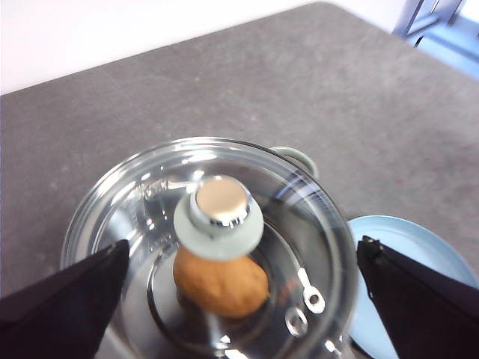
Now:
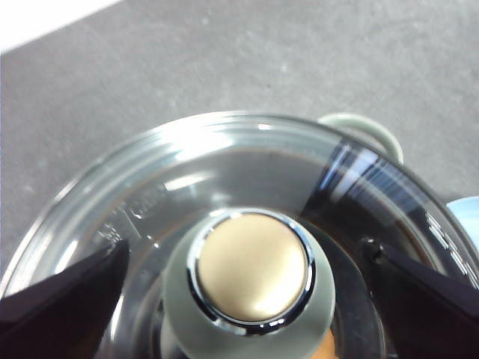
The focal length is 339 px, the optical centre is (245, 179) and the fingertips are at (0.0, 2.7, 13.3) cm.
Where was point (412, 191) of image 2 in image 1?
[322, 197]
